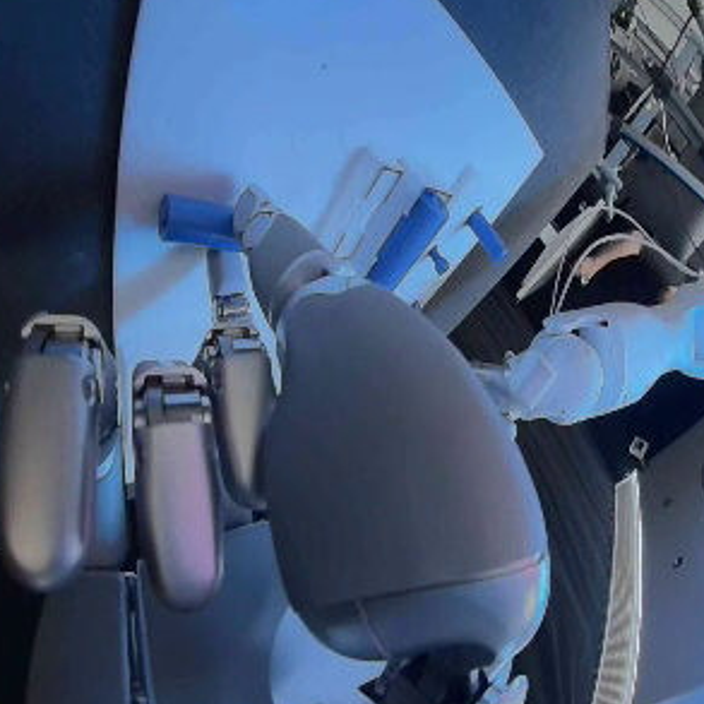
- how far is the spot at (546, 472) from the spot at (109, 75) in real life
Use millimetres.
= 2198
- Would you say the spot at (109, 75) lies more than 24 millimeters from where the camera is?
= yes
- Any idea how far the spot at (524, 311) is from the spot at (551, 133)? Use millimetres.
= 2197
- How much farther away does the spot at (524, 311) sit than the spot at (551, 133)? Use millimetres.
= 1926
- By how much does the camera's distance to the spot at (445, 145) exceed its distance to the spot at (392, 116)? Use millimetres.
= 45
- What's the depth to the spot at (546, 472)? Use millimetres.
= 1744
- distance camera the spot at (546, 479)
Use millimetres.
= 1713
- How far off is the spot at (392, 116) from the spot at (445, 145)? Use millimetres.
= 62
